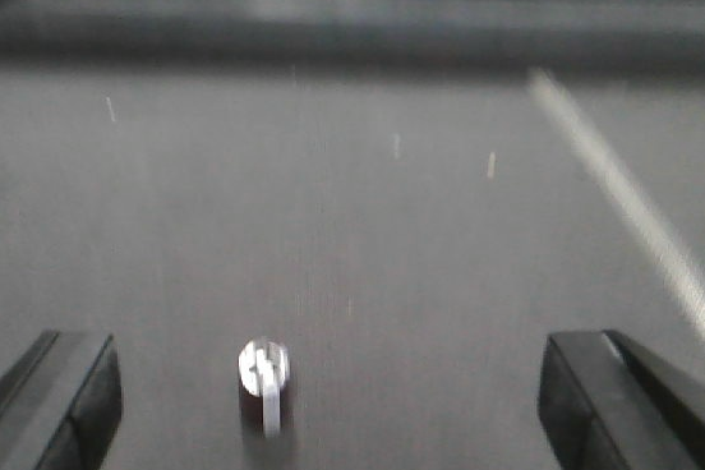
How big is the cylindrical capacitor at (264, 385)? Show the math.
Physical size: about 5.5 cm
Edge pixels: (264, 339), (264, 434)
Apparent size = 434 - 339 = 95 px
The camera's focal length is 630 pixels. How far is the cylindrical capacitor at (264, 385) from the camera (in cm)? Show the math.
Depth = focal length * physical size / apparent size = 630 * 5.5 / 95 = 36.5 cm
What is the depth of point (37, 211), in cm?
52.8
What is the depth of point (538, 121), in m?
0.695
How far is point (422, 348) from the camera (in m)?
0.426
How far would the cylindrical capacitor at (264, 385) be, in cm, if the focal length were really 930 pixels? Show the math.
Depth = focal length * physical size / apparent size = 930 * 5.5 / 95 = 53.8 cm
